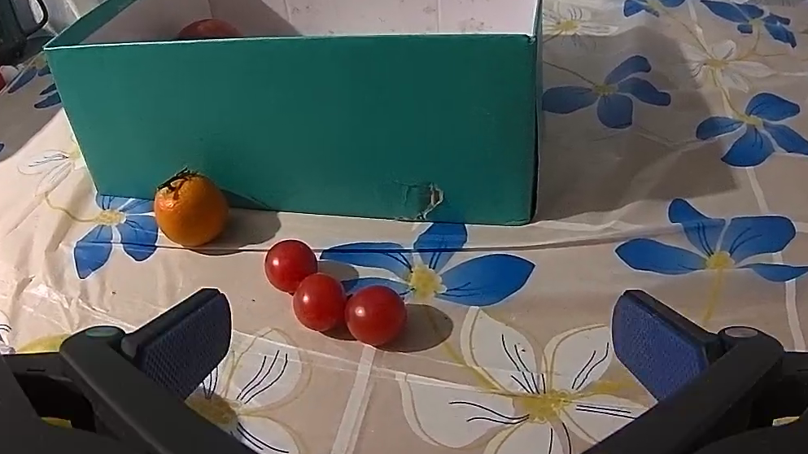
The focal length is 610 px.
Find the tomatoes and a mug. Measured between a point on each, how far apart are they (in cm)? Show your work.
Tomatoes: at (336, 294), depth ≈ 26.1 cm
Mug: at (6, 14), depth ≈ 58.9 cm
Offset across the image ≈ 50.8 cm
Depth offset = 58.9 - 26.1 = 32.8 cm
Total distance = √(offset across the image² + depth offset²) = √(50.8² + 32.8²) = 60.5 cm
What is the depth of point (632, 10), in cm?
53.9
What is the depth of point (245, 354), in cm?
25.6
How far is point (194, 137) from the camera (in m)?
0.320
